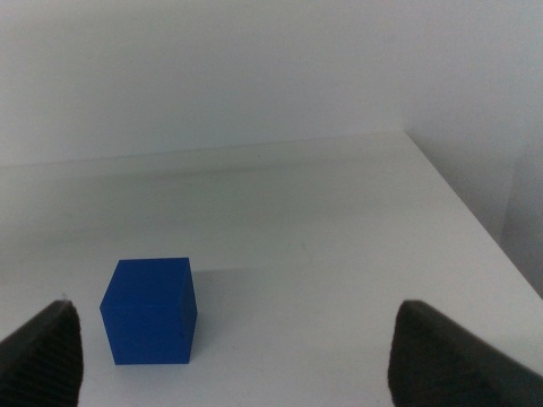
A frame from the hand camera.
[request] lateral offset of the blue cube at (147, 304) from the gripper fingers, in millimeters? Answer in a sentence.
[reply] Measured left/right from the fingertips, the blue cube at (147, 304) sits 43 millimeters left.
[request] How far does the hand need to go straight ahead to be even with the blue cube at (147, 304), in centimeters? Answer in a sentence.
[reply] Along where the gripper points, the separation between its tips and the blue cube at (147, 304) is 16.8 centimeters.
